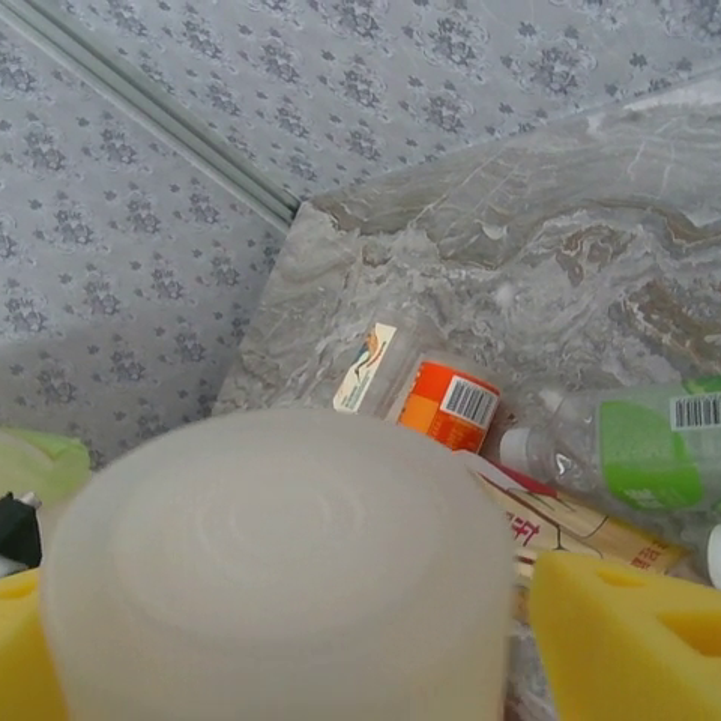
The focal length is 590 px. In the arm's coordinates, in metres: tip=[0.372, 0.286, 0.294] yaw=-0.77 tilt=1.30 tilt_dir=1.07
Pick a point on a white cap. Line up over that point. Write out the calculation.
White cap: at (512, 449)
Going straight down, the gripper lands at: (316, 583)
Error right in the image ~ -0.053 m, after correcting for the viewing angle (in raw pixels, the point is right of the landing spot)
Error up in the image ~ 0.155 m
Image right, in the arm's axes = (cos(yaw), sin(yaw)) = (cos(-0.77), sin(-0.77)) = (0.718, -0.696)
Image up, in the arm's axes = (-sin(yaw), cos(yaw)) = (0.696, 0.718)
Move = error right * image right + error up * image up = -0.053 * (0.718, -0.696) + 0.155 * (0.696, 0.718) = (0.070, 0.148) m
Target = tip + move = (0.372, 0.286) + (0.070, 0.148) = (0.442, 0.434) m
Length of the move = sqrt(0.070**2 + 0.148**2) = 0.164 m
Lined up before moving (within 0.02 m)? 0.164 >= 0.02, so no
